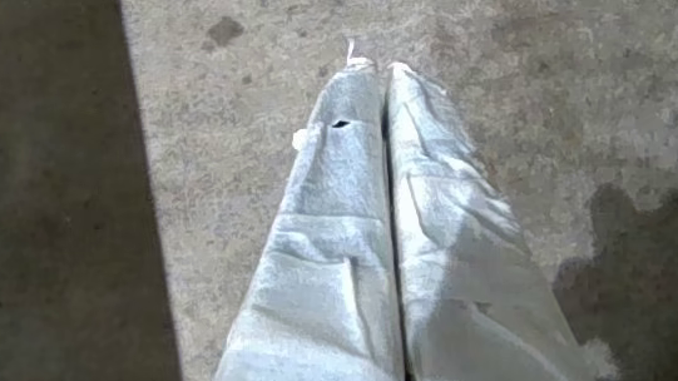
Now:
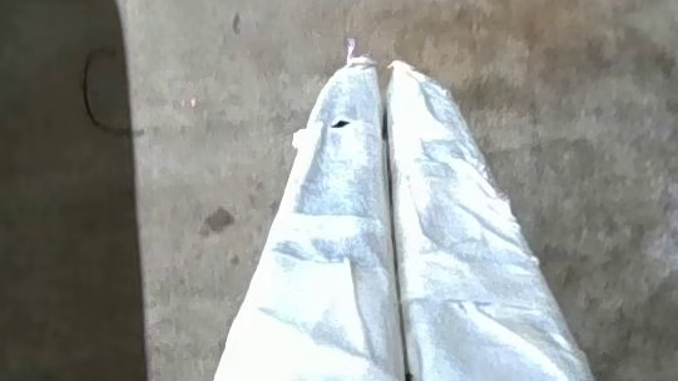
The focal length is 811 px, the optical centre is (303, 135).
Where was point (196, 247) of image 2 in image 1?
[199, 65]
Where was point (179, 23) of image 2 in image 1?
out of view
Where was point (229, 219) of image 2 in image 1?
[237, 29]
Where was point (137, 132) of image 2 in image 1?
out of view
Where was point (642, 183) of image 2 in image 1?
out of view
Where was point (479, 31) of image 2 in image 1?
out of view
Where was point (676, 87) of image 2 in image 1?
out of view
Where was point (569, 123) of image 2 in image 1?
out of view
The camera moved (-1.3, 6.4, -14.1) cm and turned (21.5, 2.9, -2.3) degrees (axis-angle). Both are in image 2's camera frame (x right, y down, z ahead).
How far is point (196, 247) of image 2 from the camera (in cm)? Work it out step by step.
Same point in image 1: (199, 65)
Lens distortion: small
Without the rotation = (199, 65) rotated by (-21.5, -2.9, 2.3) degrees = (148, 372)
Shift in y = 372 - 247 = 125 px
Pixels from centre = 372 - 135 = 237 px
Depth = (focal length * move down - pixels from centre * move ahead) / shift = (811 * 6.4 - 237 * (-14.1)) / 125 = (5190.4 - (-3341.7)) / 125 = 8532.1 / 125 = 68.3 cm
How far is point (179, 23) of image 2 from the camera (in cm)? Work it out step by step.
Same point in image 1: out of view, so can't triangulate
Depth by eye ~ 76.6 cm
